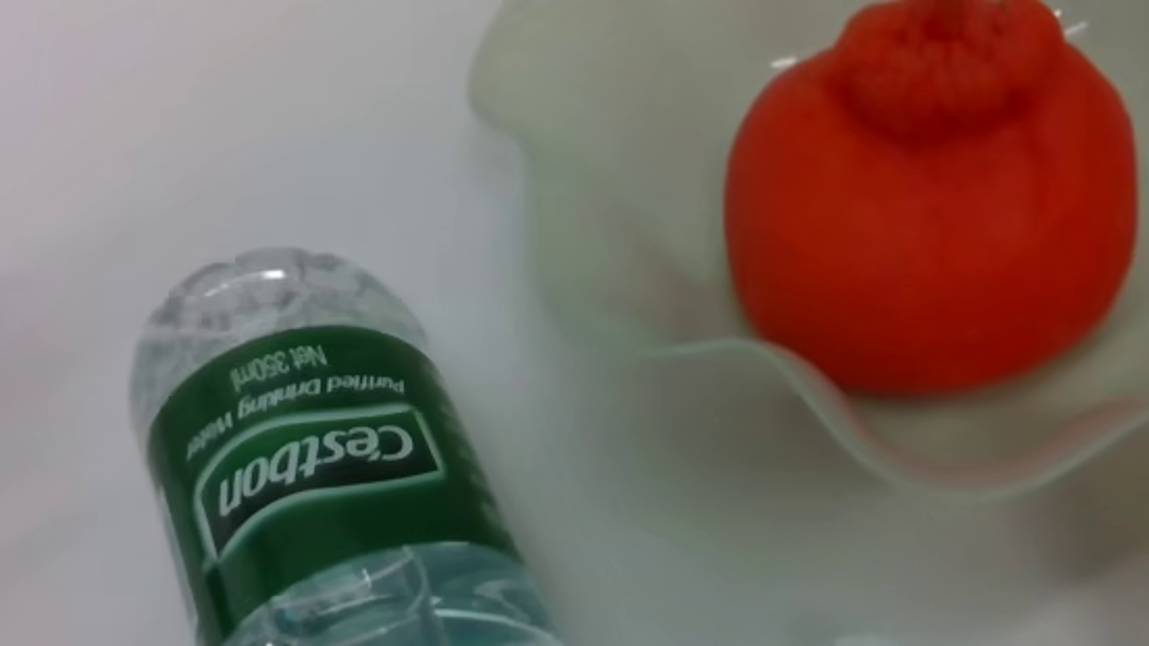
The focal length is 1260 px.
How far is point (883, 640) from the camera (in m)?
0.254
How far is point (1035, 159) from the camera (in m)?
0.246
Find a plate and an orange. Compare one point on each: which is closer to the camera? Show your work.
Plate: at (656, 269), depth ≈ 28.9 cm
Orange: at (931, 192), depth ≈ 24.8 cm
Depths: 24.8 < 28.9
Closer to the camera: orange
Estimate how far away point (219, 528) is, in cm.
21.9
